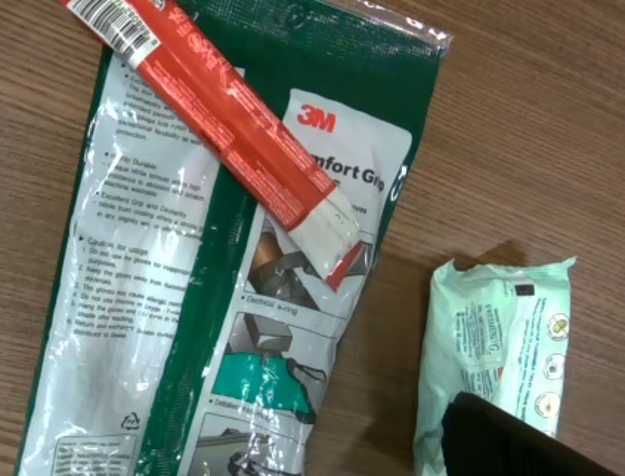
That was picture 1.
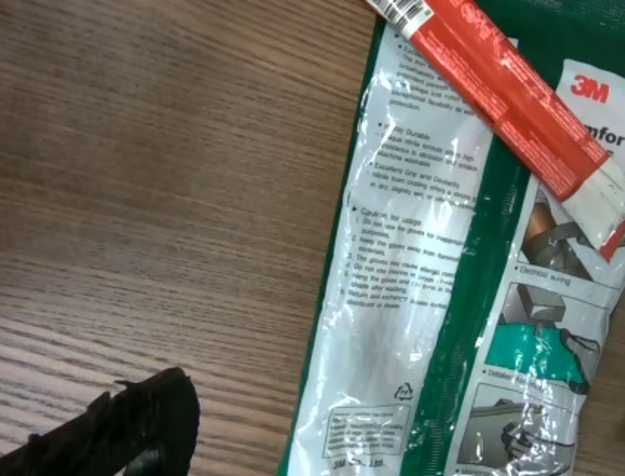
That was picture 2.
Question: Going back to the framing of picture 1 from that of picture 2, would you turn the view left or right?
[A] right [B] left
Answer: A

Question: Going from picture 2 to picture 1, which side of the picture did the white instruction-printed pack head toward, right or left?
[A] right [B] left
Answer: B

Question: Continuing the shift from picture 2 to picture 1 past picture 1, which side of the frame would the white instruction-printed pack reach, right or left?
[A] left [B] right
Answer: A

